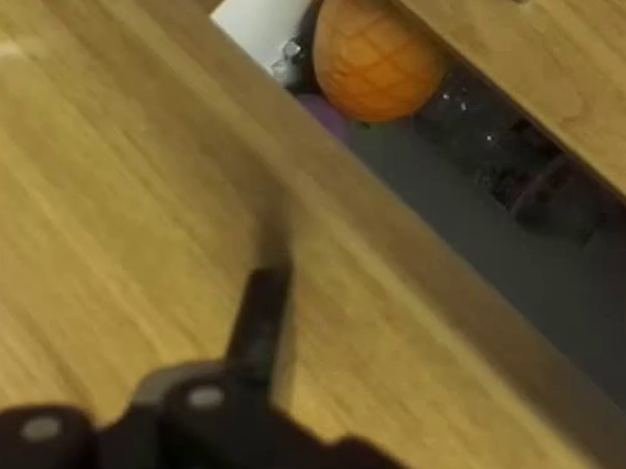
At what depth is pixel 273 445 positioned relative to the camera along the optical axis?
0.10 m

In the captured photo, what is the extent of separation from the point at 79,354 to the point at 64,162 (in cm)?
4.3

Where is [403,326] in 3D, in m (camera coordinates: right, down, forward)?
(0.014, 0.014, 0.146)

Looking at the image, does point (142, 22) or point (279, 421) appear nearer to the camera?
point (279, 421)

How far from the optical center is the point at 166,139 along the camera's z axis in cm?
16.1

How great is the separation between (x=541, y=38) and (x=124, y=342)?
277 mm

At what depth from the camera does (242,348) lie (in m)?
0.13

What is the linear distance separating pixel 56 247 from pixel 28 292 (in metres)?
0.02

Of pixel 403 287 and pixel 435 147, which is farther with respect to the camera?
pixel 435 147

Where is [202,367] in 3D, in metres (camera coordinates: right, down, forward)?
(-0.014, 0.017, 0.124)

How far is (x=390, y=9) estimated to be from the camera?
492 mm

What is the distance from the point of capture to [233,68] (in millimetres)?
157

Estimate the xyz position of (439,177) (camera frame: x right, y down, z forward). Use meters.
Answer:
(0.093, -0.042, 0.681)

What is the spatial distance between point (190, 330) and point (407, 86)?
14.53 inches

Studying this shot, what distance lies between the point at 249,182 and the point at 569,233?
52.2 centimetres

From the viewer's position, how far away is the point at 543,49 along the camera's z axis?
1.320 feet

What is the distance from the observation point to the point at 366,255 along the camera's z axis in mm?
145

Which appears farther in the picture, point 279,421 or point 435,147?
point 435,147

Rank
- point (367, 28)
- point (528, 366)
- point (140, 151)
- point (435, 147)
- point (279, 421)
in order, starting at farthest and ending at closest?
point (435, 147) → point (367, 28) → point (140, 151) → point (528, 366) → point (279, 421)

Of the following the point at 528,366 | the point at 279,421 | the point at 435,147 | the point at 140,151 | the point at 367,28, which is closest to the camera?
the point at 279,421

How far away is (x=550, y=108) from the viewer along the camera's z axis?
1.305 ft

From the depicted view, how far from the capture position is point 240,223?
6.25 inches

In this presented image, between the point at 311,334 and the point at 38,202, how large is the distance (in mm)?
66
